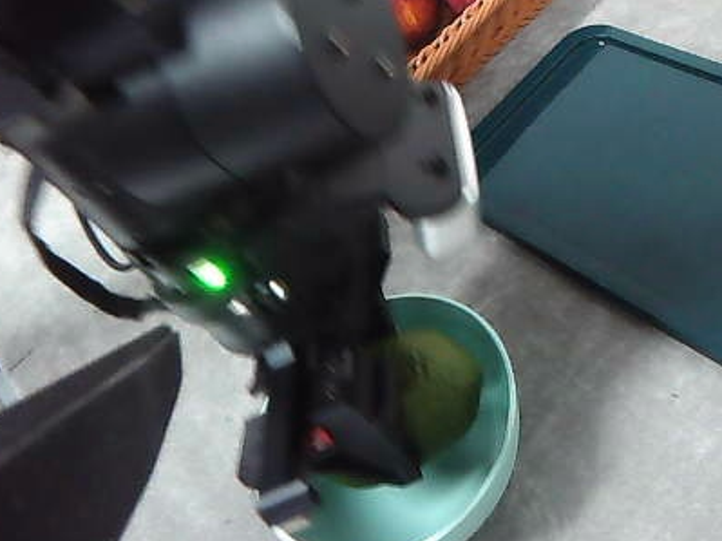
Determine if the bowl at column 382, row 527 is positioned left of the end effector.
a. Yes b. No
a
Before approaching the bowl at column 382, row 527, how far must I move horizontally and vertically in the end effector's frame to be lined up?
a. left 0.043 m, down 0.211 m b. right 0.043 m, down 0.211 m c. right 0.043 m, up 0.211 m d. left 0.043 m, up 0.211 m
a
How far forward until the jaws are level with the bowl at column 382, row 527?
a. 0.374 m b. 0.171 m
b
